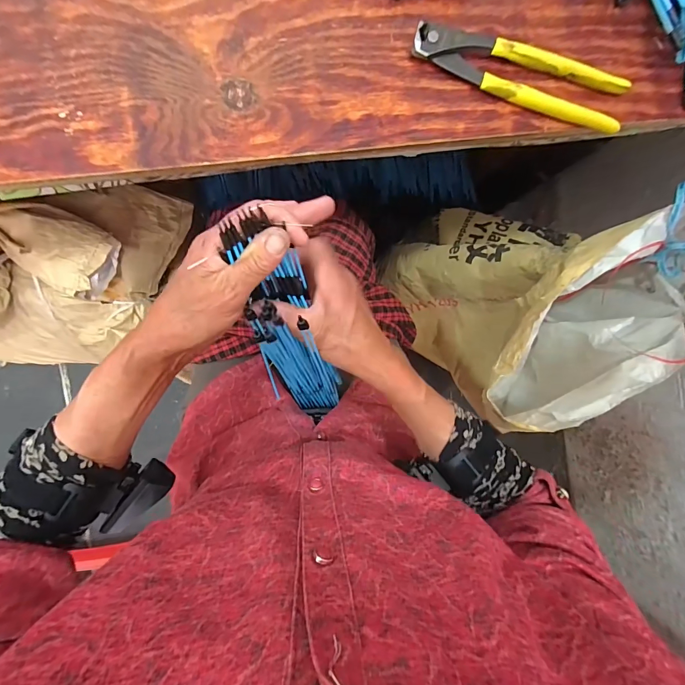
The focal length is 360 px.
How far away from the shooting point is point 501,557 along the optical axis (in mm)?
243

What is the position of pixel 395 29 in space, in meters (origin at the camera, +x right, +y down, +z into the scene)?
(0.049, -0.289, 0.336)

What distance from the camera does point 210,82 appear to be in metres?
0.33

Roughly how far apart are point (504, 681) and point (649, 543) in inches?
41.55

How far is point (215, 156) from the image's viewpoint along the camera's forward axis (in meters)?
0.33

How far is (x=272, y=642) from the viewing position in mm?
167

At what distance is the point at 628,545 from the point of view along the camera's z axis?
0.97 meters

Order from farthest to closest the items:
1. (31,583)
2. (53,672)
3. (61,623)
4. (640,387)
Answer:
(640,387) → (31,583) → (61,623) → (53,672)

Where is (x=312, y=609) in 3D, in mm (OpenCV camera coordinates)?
(-15, 131, 178)

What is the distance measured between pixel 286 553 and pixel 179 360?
0.16m

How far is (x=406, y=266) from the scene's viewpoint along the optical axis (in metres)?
0.83

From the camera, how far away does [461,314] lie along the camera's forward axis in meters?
0.83

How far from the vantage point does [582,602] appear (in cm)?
22.4

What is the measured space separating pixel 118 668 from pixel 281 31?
46.6 cm

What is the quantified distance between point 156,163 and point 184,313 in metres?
0.17

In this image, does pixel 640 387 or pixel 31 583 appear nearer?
pixel 31 583

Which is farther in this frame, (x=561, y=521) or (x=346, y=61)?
(x=346, y=61)

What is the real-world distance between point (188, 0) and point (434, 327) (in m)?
0.78

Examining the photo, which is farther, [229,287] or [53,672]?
[229,287]

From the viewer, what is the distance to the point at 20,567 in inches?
9.27

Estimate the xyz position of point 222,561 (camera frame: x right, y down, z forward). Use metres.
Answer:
(-0.076, 0.138, 0.230)

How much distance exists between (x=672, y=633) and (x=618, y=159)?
1.13 meters

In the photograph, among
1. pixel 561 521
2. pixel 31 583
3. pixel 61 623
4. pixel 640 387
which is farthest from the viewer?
pixel 640 387
